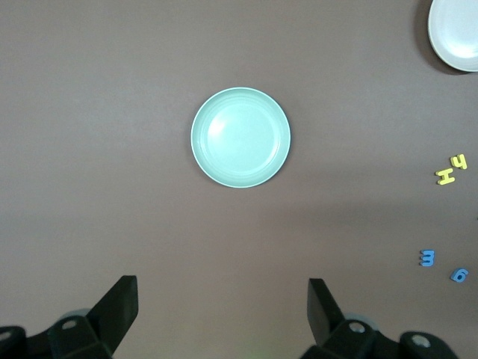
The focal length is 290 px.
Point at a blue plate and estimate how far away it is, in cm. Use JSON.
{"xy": [241, 131], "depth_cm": 59.9}
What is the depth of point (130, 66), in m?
0.58
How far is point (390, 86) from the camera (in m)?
0.59
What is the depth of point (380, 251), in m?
0.65
